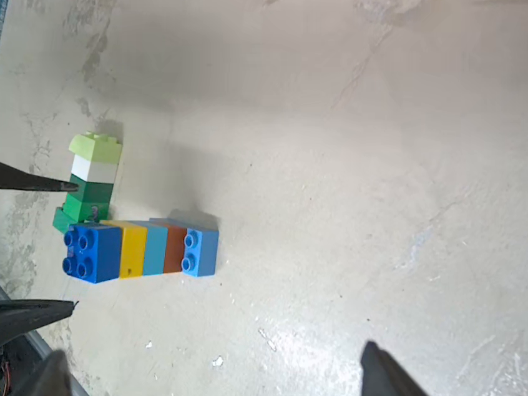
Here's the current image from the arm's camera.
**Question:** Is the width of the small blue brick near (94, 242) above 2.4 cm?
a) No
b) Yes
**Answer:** b) Yes

